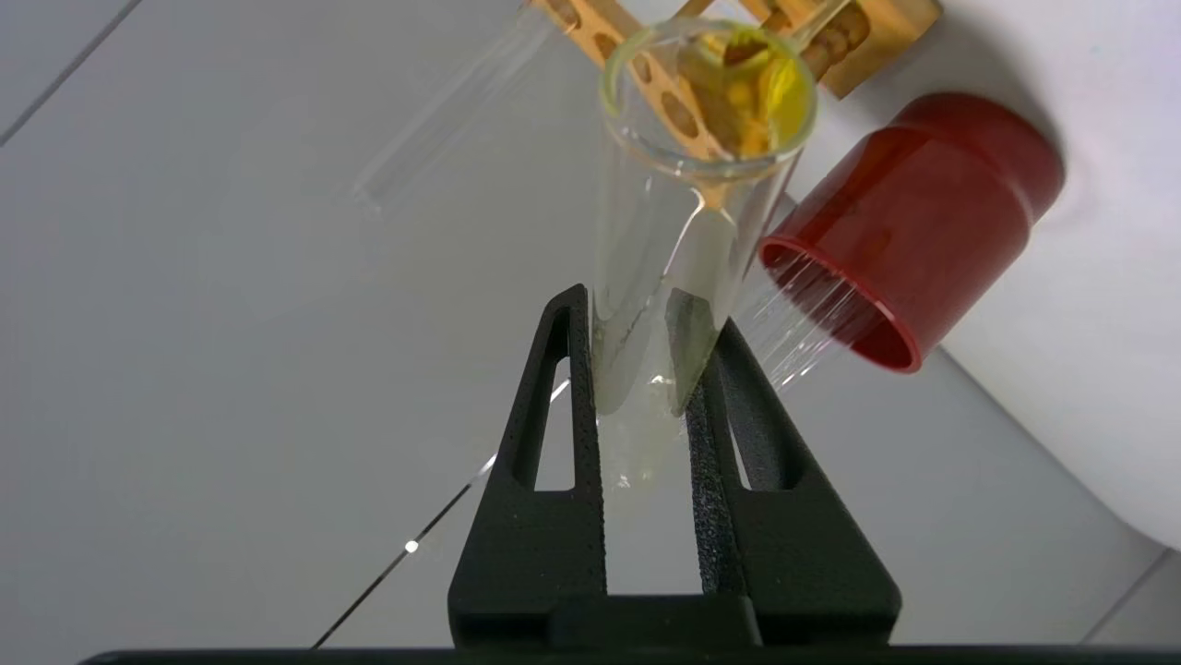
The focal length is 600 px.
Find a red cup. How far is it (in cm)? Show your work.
Location: (916, 218)
Opposite edges: (855, 289), (1019, 116)
Apparent size = √((1019 − 855)² + (289 − 116)²) = 238 px
Real size ≈ 8.9 cm
Depth = focal length × real size / apparent size = 600 × 8.9 / 238 = 22.4 cm
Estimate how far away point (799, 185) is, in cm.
39.6
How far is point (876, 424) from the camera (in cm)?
44.0
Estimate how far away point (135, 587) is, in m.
0.434
